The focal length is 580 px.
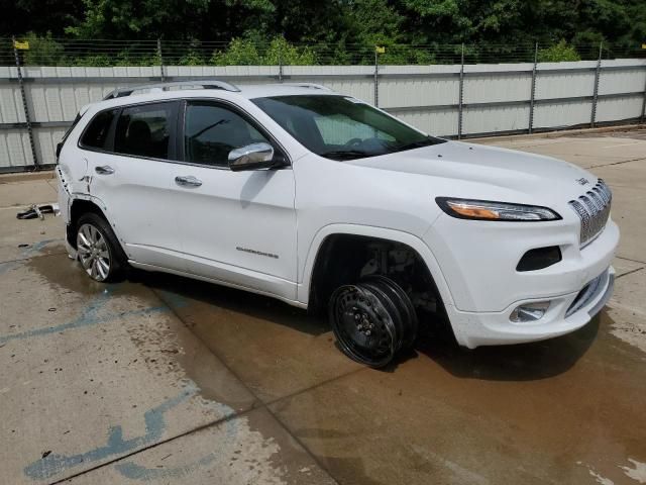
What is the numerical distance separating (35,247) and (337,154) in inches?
176

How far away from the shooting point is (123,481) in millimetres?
2662

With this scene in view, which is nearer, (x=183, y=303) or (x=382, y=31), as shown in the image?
(x=183, y=303)

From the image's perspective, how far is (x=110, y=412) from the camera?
3.22 meters

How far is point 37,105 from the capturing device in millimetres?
11523

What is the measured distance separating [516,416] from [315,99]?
2640mm

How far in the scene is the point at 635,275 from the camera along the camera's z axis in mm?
5148

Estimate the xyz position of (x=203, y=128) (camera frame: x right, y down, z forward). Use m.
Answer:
(-0.87, -0.82, 4.23)

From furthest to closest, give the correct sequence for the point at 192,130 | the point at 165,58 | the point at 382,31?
the point at 382,31
the point at 165,58
the point at 192,130

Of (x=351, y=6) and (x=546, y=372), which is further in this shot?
(x=351, y=6)

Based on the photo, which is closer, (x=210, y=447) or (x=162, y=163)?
(x=210, y=447)

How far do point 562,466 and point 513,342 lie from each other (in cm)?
65

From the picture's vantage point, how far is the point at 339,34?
76.5 feet

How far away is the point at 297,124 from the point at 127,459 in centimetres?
227

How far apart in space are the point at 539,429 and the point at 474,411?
0.34m

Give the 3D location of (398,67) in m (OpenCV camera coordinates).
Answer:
(1.97, -4.59, 15.32)

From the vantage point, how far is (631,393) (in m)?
3.30

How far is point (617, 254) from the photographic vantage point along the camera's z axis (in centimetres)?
574

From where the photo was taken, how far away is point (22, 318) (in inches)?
179

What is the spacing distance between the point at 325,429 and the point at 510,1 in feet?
80.7

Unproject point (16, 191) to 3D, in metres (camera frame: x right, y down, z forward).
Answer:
(-5.26, -0.88, 10.03)

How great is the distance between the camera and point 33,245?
6.67 metres

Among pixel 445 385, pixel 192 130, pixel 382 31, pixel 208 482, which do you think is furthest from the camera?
pixel 382 31
